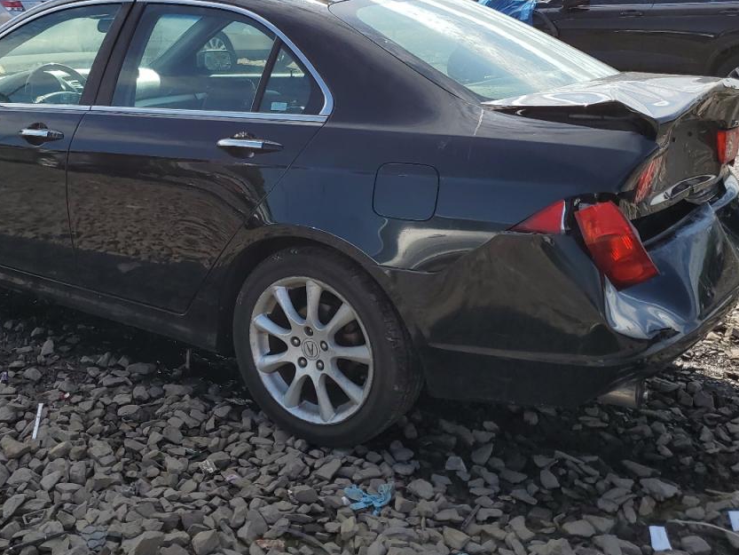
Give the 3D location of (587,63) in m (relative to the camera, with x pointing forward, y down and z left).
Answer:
(4.03, -0.92, -0.94)

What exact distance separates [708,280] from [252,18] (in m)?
1.90

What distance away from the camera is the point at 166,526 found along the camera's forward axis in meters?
2.94

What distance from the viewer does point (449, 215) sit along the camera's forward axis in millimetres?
2949

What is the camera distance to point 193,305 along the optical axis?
3615 millimetres

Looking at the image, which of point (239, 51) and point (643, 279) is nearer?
point (643, 279)

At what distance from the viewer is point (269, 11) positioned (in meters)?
3.49

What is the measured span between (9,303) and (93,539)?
2.23 m

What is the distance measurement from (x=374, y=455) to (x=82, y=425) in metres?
1.14

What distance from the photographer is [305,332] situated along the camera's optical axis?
3.33m

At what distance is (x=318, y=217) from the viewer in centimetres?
314

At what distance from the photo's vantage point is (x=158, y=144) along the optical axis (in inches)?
140

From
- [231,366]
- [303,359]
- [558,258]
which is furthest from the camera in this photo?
[231,366]

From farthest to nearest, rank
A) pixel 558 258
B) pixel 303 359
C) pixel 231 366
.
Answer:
pixel 231 366
pixel 303 359
pixel 558 258

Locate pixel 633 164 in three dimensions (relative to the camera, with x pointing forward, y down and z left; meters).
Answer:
(2.84, -0.34, -0.79)

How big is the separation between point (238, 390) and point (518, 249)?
60.6 inches

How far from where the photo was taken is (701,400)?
12.5 feet

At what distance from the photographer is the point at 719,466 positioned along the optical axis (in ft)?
11.1

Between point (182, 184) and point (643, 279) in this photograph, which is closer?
point (643, 279)

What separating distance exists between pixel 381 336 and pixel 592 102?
1017mm

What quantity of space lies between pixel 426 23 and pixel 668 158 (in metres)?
1.14

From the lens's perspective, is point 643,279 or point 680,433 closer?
point 643,279

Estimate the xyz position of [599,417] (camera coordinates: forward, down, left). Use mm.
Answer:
(3735, 541, -888)
